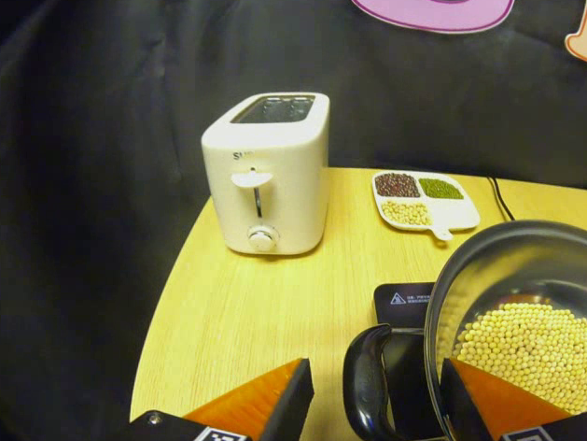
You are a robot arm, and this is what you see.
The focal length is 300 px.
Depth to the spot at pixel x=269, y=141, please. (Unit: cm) The spot at pixel x=269, y=141 sits about 27.1 cm away.
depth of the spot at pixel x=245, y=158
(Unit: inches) Somewhere near 11.0 in.
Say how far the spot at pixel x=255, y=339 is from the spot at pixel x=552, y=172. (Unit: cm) They're about 67.9 cm apart.
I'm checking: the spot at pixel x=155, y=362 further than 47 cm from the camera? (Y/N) N
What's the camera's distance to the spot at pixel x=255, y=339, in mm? 268 mm, roughly.
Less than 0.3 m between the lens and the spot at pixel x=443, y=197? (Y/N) N
